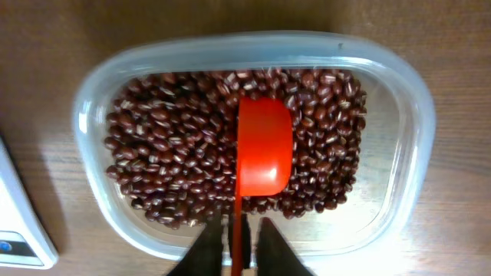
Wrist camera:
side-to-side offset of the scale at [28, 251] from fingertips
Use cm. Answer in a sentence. Relative to the jaws, the side-to-side position of the scale at [28, 251] is 21.1 centimetres to the left.
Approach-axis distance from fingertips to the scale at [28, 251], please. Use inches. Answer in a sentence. Along the gripper's pointing direction, the scale at [28, 251] lies ahead of the fingertips by 3.9 inches.
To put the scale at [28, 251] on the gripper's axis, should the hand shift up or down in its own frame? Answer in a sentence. In the tool frame, pointing straight at the scale at [28, 251] requires the gripper to move down.
